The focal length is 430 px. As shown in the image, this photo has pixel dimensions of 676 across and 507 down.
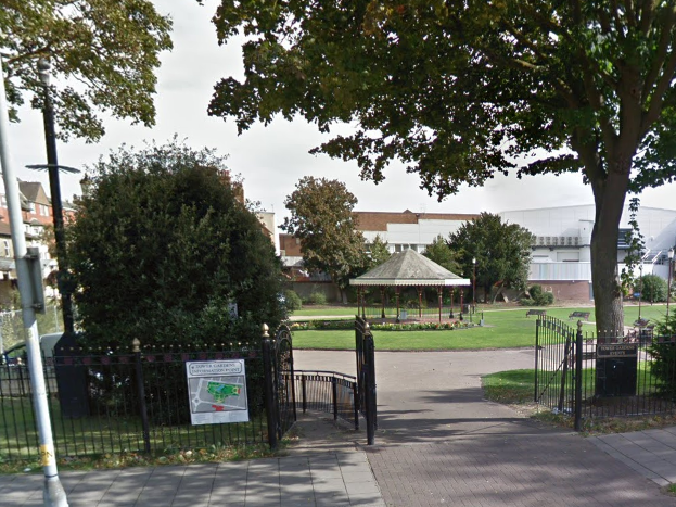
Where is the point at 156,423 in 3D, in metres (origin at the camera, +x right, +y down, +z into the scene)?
(-3.06, 2.86, 7.02)

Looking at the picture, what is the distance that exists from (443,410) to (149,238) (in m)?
6.44

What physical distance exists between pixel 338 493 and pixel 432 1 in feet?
20.6

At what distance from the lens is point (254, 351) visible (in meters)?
5.93

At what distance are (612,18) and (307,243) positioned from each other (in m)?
37.7

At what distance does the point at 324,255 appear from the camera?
143ft

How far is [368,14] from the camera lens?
5552mm

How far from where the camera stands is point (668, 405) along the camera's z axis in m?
7.86

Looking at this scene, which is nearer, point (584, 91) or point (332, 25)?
point (332, 25)

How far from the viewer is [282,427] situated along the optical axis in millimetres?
6635

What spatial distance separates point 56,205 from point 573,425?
31.2ft

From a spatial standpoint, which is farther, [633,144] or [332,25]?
[633,144]

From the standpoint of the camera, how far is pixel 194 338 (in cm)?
672

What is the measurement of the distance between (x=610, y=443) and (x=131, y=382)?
291 inches

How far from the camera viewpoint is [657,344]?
308 inches

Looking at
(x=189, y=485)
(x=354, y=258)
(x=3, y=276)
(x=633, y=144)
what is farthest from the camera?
(x=354, y=258)

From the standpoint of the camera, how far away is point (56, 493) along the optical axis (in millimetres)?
3962

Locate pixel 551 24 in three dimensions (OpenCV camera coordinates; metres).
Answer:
(3.63, -3.91, 7.54)

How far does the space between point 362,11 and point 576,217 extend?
186 feet

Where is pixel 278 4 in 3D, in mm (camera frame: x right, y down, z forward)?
(-902, -3687, 6301)

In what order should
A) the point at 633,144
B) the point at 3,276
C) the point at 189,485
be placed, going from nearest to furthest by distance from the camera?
the point at 189,485 < the point at 633,144 < the point at 3,276

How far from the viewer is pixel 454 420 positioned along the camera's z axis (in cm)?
782

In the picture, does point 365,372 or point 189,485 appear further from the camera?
point 365,372
